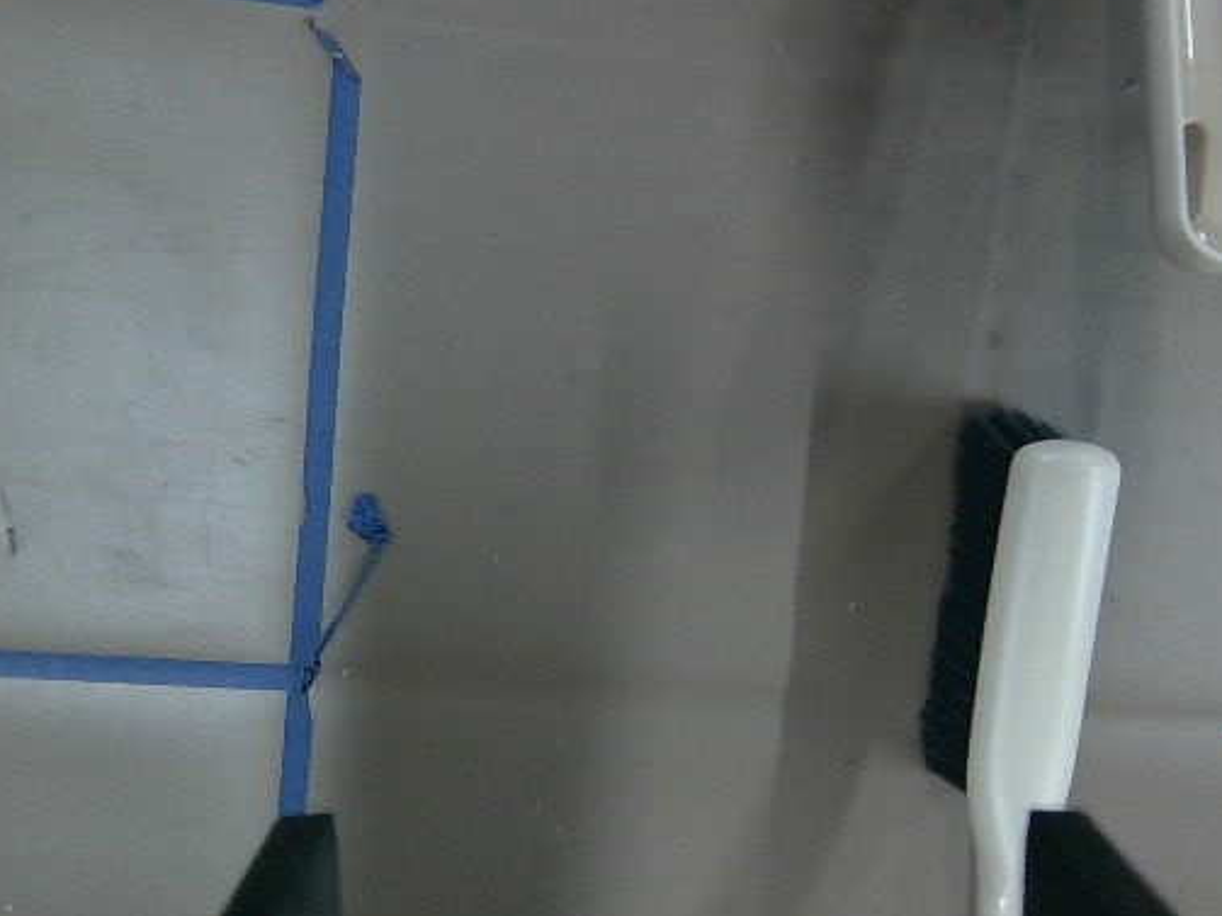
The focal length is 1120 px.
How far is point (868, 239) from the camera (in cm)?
41.1
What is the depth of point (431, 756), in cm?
42.0
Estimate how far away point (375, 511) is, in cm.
40.4
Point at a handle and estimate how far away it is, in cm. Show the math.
Location: (1058, 518)
Endpoints: (973, 717), (1076, 733)
Span in the image = √((1076 − 973)² + (733 − 717)²) = 104 px
Real span ≈ 3.8 cm
Depth = focal length × real span / span in the image = 1120 × 3.8 / 104 = 40.9 cm
